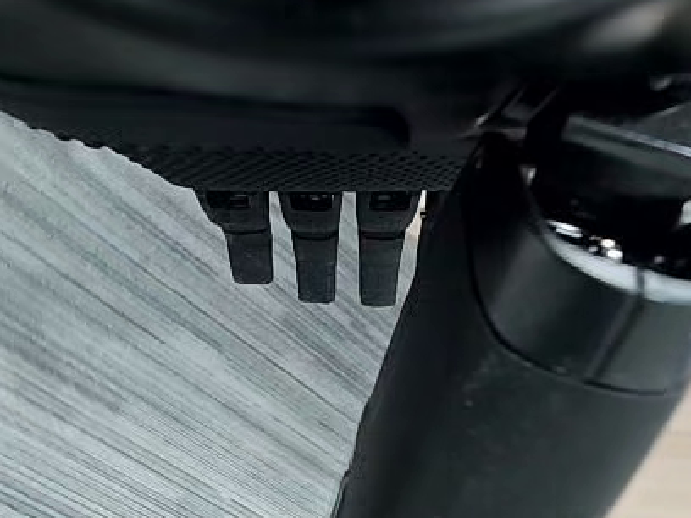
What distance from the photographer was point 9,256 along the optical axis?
579 mm

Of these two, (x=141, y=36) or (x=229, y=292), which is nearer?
(x=141, y=36)

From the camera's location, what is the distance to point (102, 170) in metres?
0.64

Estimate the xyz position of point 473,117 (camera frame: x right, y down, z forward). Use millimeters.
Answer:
(15, -16, 59)

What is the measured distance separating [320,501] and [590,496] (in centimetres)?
70.9

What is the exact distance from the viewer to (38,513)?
21.59 inches

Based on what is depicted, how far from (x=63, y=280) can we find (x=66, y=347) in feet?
0.25

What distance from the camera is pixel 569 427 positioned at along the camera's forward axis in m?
0.06

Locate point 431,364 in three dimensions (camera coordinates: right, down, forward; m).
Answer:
(0.011, 0.014, 0.066)

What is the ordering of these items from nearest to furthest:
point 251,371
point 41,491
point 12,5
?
1. point 12,5
2. point 41,491
3. point 251,371

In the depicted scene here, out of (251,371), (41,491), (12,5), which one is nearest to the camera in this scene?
(12,5)

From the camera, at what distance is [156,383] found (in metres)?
0.63

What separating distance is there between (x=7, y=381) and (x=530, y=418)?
2.086 feet

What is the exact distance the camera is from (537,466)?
0.206ft

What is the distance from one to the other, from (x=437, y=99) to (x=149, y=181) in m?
0.67

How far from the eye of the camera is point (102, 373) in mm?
602

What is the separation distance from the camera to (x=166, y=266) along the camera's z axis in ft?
2.16

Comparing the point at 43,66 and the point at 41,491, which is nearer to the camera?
the point at 43,66

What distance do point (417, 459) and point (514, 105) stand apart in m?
0.05

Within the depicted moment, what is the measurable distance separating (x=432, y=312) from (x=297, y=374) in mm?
675

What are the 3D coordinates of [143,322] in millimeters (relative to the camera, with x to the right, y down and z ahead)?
(-245, 77, 632)

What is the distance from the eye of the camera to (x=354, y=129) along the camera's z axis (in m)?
0.06
